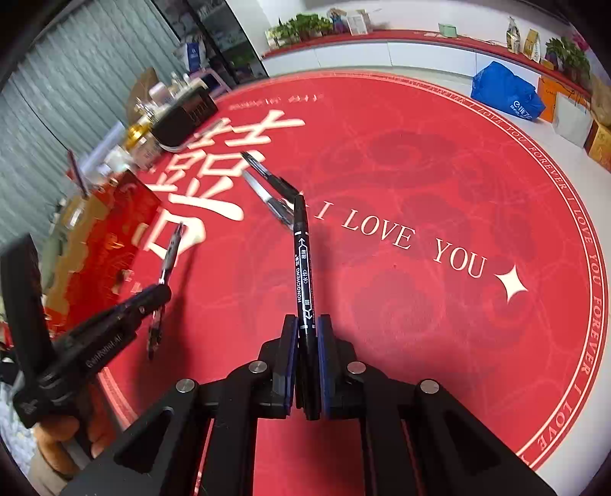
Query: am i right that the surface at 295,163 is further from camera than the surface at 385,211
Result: yes
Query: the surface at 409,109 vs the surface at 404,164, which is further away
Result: the surface at 409,109
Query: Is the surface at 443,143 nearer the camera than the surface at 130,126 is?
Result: yes
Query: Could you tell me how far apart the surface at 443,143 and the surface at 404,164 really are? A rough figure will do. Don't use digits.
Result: fifty-nine millimetres
